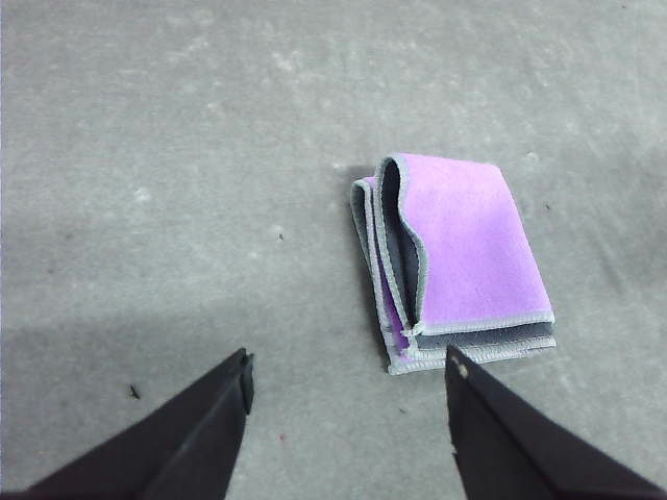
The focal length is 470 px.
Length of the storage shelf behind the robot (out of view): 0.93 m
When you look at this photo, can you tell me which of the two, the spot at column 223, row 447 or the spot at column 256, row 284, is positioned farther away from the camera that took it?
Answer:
The spot at column 256, row 284.
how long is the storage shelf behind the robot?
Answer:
The storage shelf is 0.93 m long.
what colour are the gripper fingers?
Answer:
The gripper fingers are black.
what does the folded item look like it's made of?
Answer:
Soft fabric, maybe microfibre
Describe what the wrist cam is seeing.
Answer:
A folded purple cloth with grey stitched edges lies on a flat, mottled grey surface, right of centre. Two dark gripper fingers poke in from the bottom of the frame. Apart from a few small specks, the rest of the surface is clear.
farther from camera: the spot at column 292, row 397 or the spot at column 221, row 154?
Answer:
The spot at column 221, row 154 is the farther one.
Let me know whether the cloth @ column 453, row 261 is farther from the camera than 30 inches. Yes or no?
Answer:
No
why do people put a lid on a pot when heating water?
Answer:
A lid traps heat and steam, so the water boils faster.
